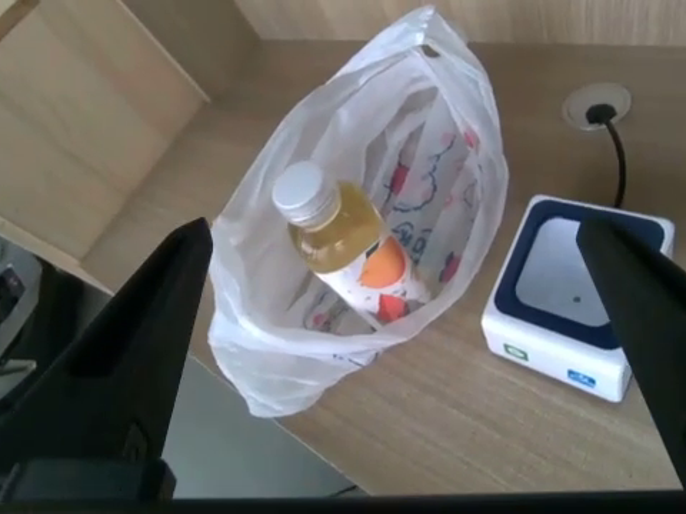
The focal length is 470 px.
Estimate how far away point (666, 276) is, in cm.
8.9
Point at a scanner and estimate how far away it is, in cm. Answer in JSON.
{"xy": [570, 309], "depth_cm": 29.9}
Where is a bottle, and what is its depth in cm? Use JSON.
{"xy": [333, 227], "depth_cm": 29.3}
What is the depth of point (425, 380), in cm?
37.8
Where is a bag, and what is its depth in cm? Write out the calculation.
Location: (256, 356)
Opposite edges: (209, 343), (495, 101)
Size in pixels = sqrt((495 - 209)^2 + (343 - 101)^2) = 375 px
True size: about 32.0 cm
Depth = focal length * true size / size in pixels = 470 * 32.0 / 375 = 40.1 cm
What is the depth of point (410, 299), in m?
0.37
